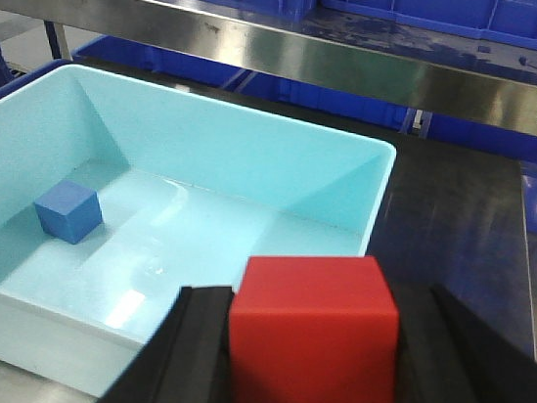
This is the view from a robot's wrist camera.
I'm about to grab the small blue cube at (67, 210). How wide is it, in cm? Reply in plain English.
The small blue cube at (67, 210) is roughly 5.6 cm across.
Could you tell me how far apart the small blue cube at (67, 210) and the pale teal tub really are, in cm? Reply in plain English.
Measured point to point, the small blue cube at (67, 210) and the pale teal tub are 15.8 cm apart.
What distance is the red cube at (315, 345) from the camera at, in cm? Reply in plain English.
The distance from the camera to the red cube at (315, 345) comes out to 9.5 cm.
